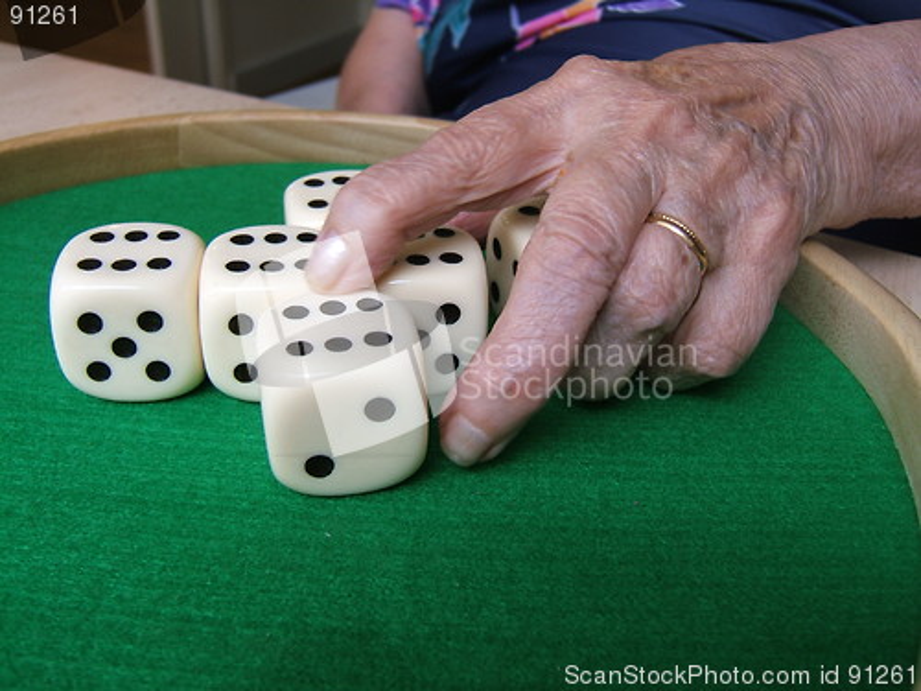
Give me the depth of the spot at [282, 463]. -> approx. 34.3 cm
Estimate the camera's range to the gold wedding ring. -> approx. 36.9 cm
Tell me how far into the scene the white die at [341, 395] sits, measured from the camera. -> approx. 33.9 cm
How far apart are the white die at [341, 395] and the gold wedding ring at [682, 234] in real space, point to point? -> approx. 9.3 cm
distance camera the spot at [83, 387] -> approx. 37.7 cm
Find the distance between the spot at [732, 422] and the camera. -> approx. 37.4 cm
How far is the spot at [116, 257] from me, looking through this camera? -> approx. 37.8 cm
